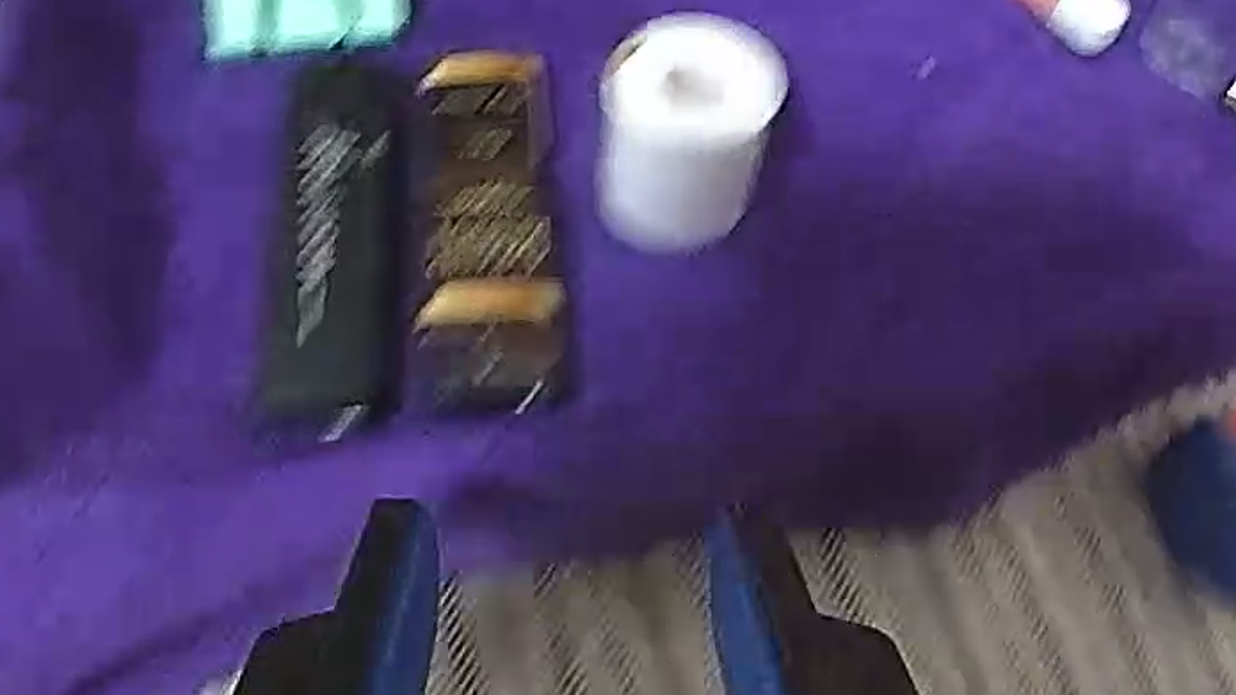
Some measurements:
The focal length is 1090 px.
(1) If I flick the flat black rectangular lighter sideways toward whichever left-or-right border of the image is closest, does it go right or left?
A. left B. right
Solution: A
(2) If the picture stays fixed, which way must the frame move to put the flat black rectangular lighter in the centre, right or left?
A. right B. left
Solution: B
